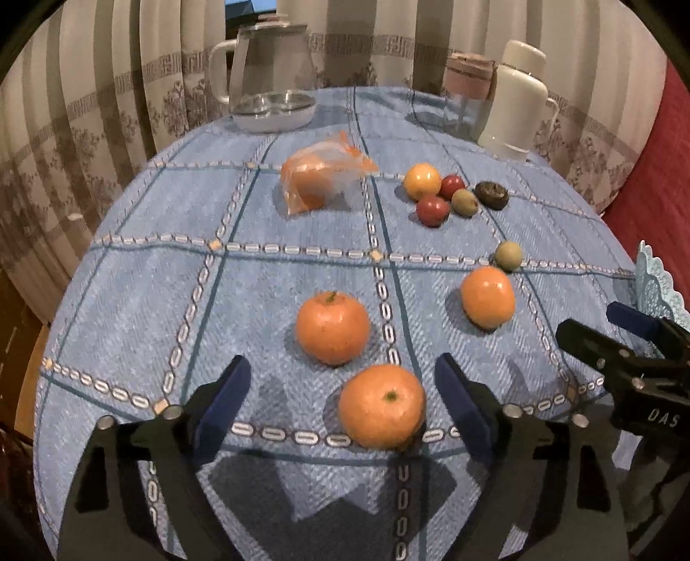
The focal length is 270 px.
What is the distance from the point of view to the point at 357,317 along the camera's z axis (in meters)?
0.132

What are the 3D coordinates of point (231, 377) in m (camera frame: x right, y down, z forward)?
(-0.042, 0.035, 0.090)

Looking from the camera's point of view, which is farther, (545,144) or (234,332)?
(545,144)

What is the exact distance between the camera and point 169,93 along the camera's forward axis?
35.7cm

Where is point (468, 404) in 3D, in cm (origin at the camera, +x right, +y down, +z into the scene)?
(4.3, 4.1, 7.7)

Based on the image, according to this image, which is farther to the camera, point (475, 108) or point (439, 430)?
point (475, 108)

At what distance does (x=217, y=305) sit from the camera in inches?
6.27

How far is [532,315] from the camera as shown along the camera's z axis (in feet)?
0.564

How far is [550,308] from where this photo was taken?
17.7 centimetres

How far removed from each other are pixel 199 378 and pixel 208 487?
0.200ft

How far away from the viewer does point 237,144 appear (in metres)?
0.312

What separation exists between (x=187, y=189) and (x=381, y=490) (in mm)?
298

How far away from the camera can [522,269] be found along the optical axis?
0.203 meters

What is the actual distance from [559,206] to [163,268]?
1.643 ft

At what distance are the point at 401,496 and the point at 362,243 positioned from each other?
6.88 inches

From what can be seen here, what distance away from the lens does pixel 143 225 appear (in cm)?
19.3
